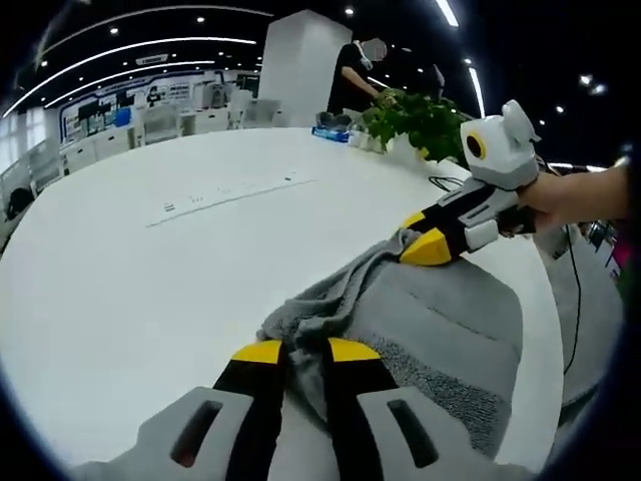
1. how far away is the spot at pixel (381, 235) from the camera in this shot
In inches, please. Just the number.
10.2
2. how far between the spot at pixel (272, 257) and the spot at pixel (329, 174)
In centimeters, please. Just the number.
27.4
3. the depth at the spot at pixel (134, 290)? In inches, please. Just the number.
5.2
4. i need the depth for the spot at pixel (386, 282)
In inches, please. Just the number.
6.3
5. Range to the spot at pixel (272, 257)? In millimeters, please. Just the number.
198
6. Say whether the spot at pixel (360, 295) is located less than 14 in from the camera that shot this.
Yes
